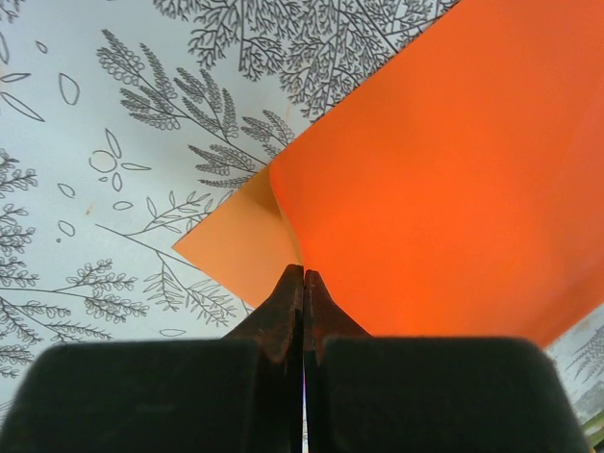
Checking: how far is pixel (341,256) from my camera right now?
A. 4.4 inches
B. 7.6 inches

B

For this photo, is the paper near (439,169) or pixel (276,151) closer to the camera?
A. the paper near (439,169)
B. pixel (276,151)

B

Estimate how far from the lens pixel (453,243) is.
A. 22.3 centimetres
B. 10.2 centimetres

A

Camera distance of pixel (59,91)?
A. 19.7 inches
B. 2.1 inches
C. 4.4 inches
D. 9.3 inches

C

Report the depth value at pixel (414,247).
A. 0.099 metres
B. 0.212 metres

B

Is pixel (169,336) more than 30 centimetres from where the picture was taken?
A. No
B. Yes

A

